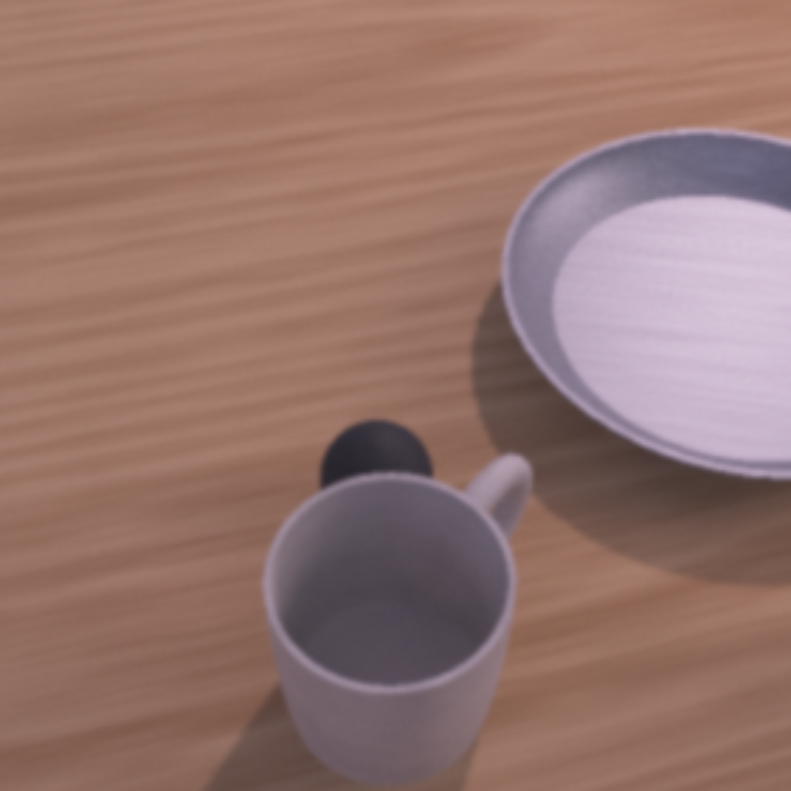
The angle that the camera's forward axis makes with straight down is 40°.
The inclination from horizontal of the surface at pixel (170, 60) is 0°.
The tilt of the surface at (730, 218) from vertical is 90°.
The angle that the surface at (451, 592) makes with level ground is 84°.
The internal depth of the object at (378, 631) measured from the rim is 63 millimetres.
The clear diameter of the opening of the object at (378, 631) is 68 millimetres.
